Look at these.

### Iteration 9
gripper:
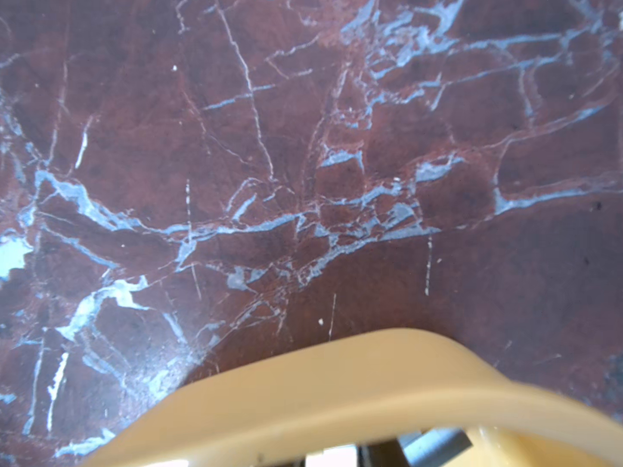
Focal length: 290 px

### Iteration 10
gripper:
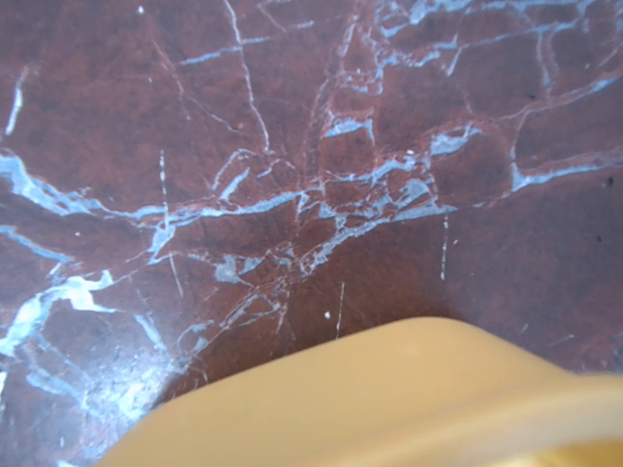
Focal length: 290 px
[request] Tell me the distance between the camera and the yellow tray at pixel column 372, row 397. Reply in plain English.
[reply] Looks like 6cm.
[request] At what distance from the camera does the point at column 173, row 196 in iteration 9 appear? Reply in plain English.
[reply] Roughly 12cm.
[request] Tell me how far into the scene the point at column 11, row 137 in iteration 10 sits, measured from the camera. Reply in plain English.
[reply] 10cm.
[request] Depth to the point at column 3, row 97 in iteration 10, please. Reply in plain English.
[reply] The point at column 3, row 97 in iteration 10 sits about 10cm away.
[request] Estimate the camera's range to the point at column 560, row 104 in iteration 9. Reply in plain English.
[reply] I'd say 10cm.
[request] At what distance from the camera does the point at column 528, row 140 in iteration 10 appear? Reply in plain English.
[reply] Depth: 10cm.
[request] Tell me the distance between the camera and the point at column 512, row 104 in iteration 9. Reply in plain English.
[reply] Around 10cm.
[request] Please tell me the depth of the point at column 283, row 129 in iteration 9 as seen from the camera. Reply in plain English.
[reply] 11cm from the camera.
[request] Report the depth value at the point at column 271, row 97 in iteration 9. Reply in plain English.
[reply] Roughly 11cm from the viewpoint.
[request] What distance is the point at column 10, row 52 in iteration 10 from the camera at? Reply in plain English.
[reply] Estimated at 9cm.
